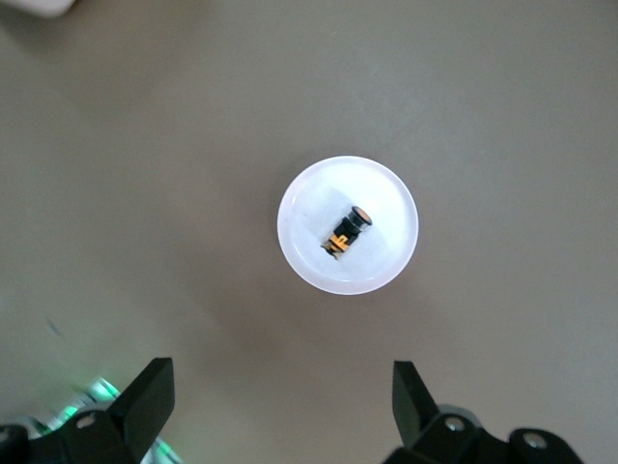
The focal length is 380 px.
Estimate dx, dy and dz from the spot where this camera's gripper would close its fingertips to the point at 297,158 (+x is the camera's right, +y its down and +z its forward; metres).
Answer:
(-0.007, -0.163, 0.346)

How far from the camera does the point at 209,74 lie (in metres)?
0.507

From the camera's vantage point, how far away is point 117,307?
23.16 inches

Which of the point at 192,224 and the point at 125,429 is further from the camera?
the point at 192,224

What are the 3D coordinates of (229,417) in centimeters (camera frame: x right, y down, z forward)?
(-13.1, 29.3, 59.3)

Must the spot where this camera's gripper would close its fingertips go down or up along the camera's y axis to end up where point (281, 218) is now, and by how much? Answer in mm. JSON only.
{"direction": "up", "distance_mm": 80}

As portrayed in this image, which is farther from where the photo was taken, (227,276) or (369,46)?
(227,276)

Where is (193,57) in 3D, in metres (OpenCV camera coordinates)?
(-0.160, -0.240, 0.506)

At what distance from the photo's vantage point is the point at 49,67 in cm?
53.7

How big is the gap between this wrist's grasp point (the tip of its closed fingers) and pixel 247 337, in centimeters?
42.2

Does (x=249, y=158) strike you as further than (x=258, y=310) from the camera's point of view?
No

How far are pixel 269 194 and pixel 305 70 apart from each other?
171mm

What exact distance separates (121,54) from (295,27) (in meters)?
0.250

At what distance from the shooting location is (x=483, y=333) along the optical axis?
20.24 inches

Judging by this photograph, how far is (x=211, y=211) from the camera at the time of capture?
540 millimetres

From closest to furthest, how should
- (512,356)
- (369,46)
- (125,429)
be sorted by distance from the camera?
(125,429)
(369,46)
(512,356)

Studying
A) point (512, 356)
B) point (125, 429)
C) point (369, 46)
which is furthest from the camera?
point (512, 356)

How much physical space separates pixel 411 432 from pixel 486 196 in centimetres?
42.7

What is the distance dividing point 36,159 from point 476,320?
27.15 inches

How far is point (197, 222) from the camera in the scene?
545mm

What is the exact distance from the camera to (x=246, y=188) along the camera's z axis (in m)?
0.527

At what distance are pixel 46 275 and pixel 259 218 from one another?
36.9 cm

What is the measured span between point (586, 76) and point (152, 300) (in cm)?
66.0

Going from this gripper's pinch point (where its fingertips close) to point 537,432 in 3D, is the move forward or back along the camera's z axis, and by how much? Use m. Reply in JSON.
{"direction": "back", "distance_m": 0.066}

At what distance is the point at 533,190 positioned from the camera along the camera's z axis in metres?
0.474

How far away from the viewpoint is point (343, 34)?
475mm

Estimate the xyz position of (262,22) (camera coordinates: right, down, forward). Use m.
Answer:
(-0.064, -0.276, 0.486)
